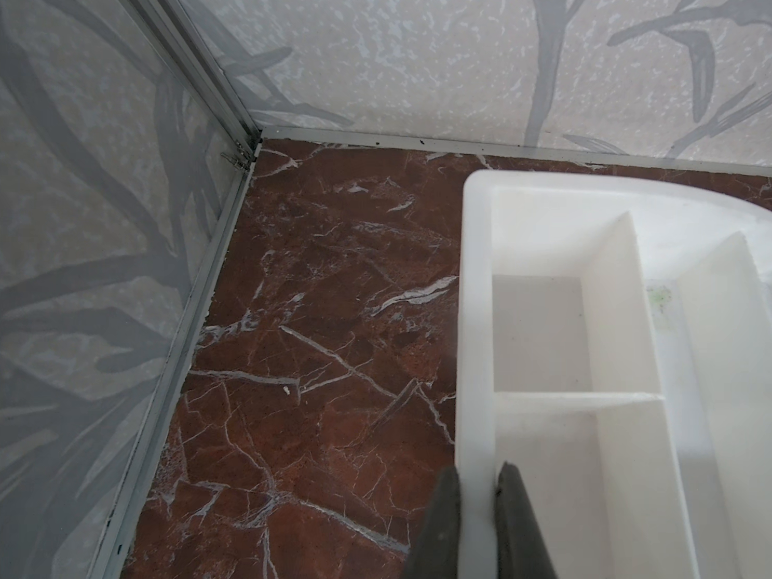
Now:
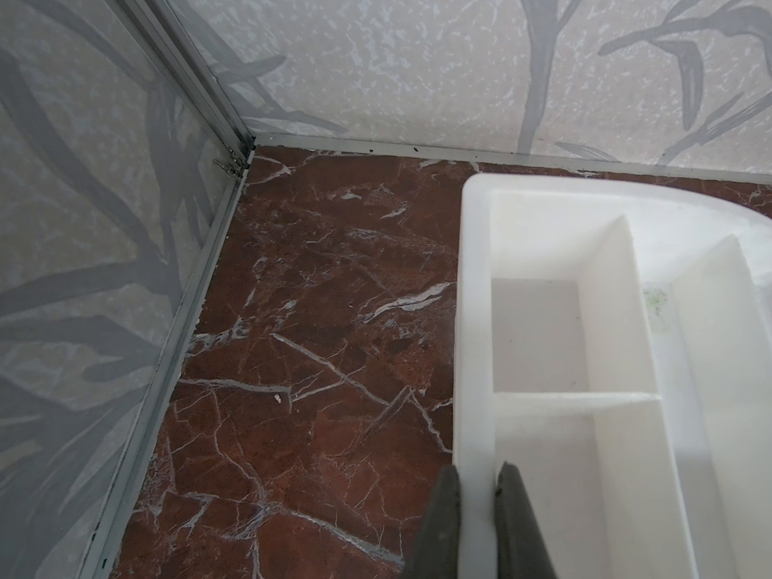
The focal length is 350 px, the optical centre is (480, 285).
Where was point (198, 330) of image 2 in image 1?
[208, 322]
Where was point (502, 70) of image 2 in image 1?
[509, 62]
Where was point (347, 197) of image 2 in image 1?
[354, 190]
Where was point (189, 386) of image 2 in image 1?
[199, 377]
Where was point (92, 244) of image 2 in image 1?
[103, 237]
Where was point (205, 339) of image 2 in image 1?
[215, 331]
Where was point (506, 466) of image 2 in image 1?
on the gripper
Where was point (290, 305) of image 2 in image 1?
[298, 298]
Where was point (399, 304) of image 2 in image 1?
[406, 297]
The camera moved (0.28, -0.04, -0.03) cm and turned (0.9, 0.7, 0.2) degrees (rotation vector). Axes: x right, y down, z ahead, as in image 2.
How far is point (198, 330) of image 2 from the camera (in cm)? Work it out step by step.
Same point in image 1: (208, 322)
Lens distortion: small
Corrected for the turn = (208, 322) rotated by (-0.9, -0.7, -0.2) degrees = (201, 329)
Disparity in x = 201 - 198 = 3 px, too small to triangulate
Depth: about 35.6 cm
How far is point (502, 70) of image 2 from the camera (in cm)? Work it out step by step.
Same point in image 1: (509, 62)
Lens distortion: small, but non-square pixels can throw off triangulation
Depth: about 39.9 cm
